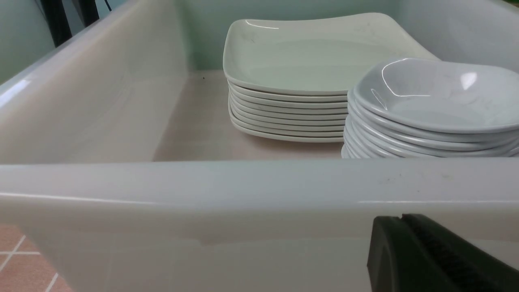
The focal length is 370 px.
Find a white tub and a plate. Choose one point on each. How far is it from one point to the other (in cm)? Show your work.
White tub: at (139, 224), depth ≈ 14.0 cm
Plate: at (301, 57), depth ≈ 50.5 cm
Gap in the image plane ≈ 18.7 cm
Depth gap = 50.5 - 14.0 = 36.5 cm
Straight-line distance = √(gap in the image plane² + depth gap²) = √(18.7² + 36.5²) = 41.0 cm
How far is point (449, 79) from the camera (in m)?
0.30
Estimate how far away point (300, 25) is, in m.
0.55
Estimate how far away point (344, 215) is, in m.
0.13
